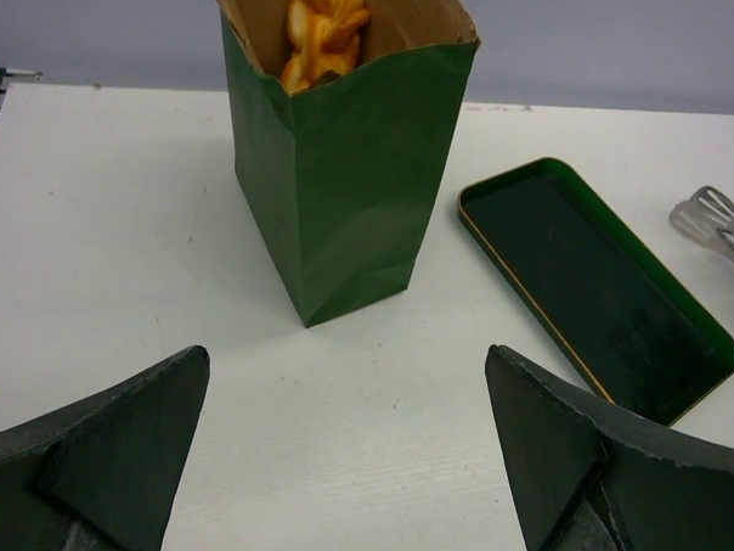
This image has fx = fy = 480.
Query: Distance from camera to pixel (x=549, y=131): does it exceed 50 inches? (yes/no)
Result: no
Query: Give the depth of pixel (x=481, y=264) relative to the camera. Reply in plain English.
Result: Depth: 20.2 inches.
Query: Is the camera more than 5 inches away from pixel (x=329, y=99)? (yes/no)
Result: yes
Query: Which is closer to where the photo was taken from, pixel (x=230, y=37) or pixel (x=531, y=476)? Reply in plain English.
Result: Closer: pixel (x=531, y=476)
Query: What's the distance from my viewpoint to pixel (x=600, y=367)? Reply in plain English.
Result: Looks like 18.4 inches.
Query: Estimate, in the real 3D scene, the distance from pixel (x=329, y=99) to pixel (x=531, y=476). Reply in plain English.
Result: That's roughly 7.6 inches.
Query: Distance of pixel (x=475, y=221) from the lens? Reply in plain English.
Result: Roughly 21.3 inches from the viewpoint.
